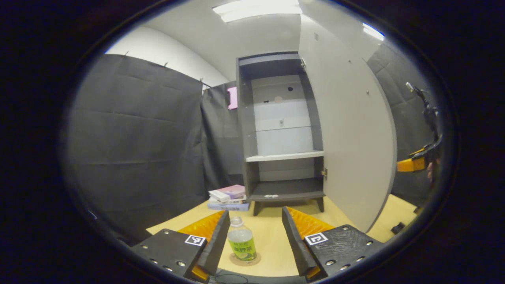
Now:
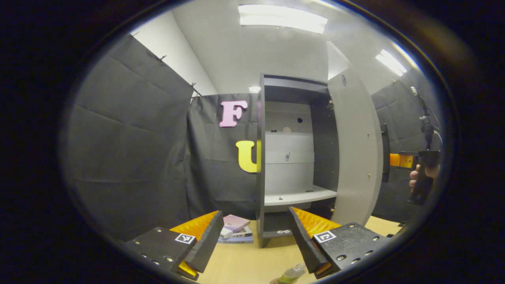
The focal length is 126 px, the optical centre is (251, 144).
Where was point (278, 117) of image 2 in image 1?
[268, 89]
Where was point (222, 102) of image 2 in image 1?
[228, 89]
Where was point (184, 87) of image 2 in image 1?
[193, 83]
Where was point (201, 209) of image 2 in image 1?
[216, 183]
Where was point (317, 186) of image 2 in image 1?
[314, 150]
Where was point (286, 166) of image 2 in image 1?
[281, 131]
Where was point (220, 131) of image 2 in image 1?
[230, 113]
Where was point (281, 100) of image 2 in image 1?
[267, 76]
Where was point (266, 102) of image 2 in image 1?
[256, 79]
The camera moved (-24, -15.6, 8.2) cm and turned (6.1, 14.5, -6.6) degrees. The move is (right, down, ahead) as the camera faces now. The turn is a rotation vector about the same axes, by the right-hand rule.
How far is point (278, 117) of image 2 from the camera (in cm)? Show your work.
Match in image 1: (268, 89)
Lens distortion: too large to triangulate
Estimated depth ~ 85.0 cm
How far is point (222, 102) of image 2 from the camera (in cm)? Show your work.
Match in image 1: (228, 89)
Lens distortion: too large to triangulate
Estimated depth ~ 134.8 cm
